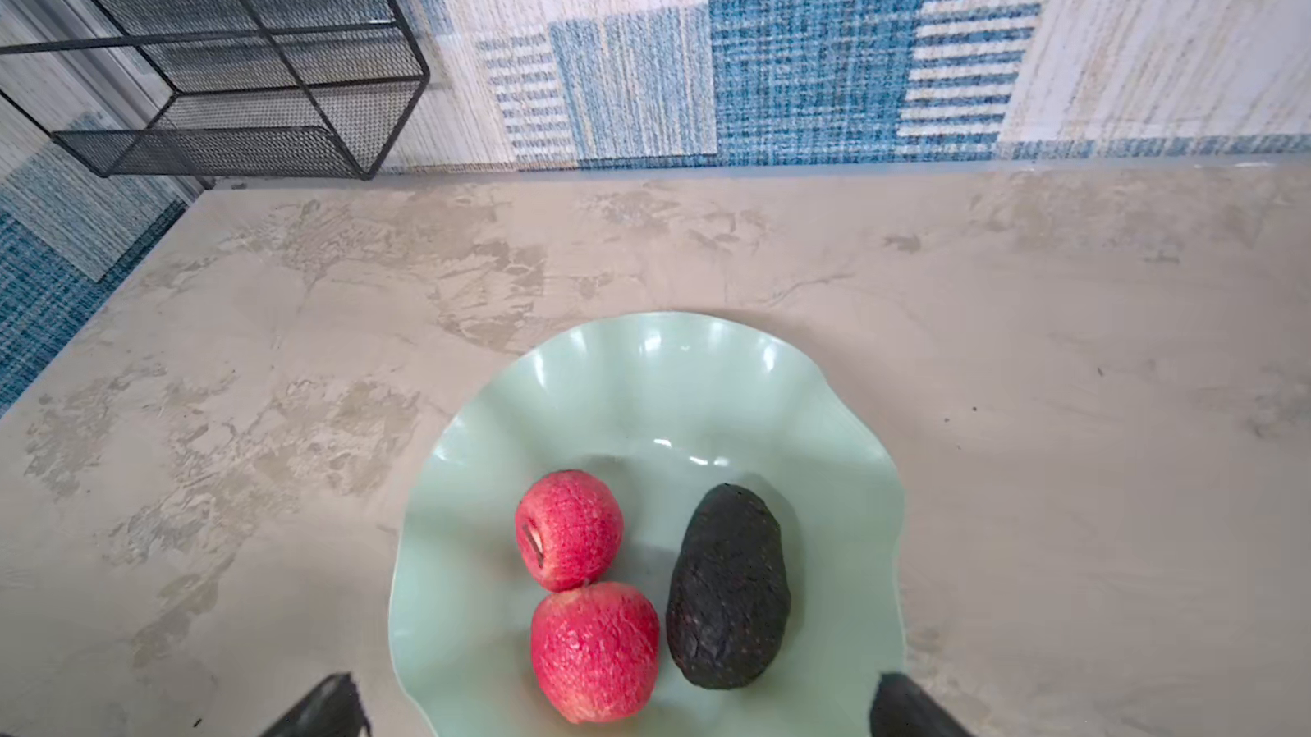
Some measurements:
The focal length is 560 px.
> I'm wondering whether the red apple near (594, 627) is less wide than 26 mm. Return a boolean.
False
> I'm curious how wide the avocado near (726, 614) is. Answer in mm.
51
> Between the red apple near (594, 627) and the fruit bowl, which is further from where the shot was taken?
fruit bowl
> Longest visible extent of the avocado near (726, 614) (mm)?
83
